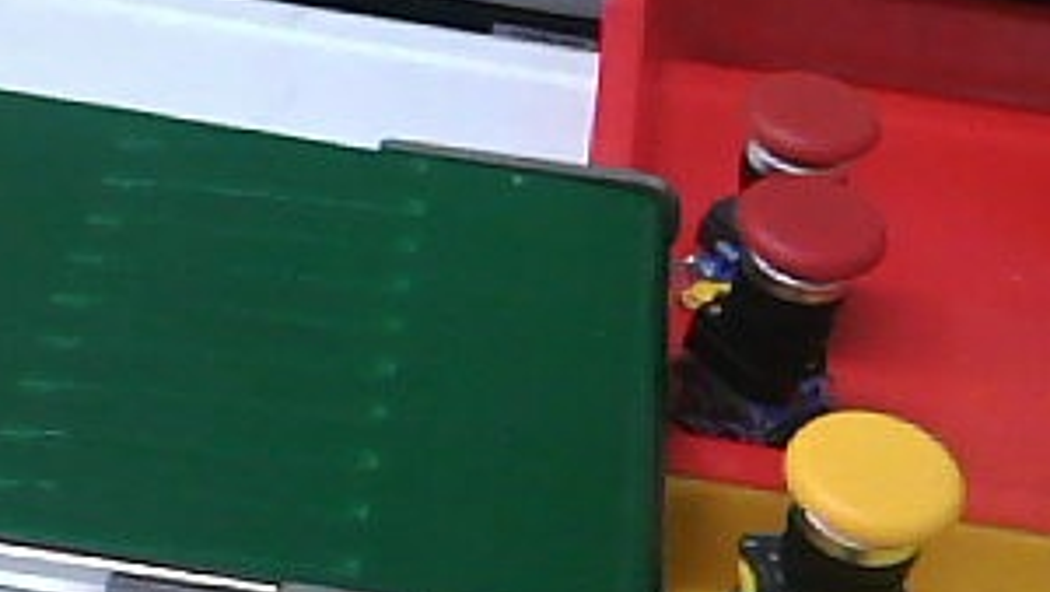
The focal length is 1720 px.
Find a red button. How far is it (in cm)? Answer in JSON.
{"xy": [806, 117], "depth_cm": 46.1}
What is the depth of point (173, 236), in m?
0.41
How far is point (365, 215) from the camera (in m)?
0.43
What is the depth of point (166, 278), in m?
0.40
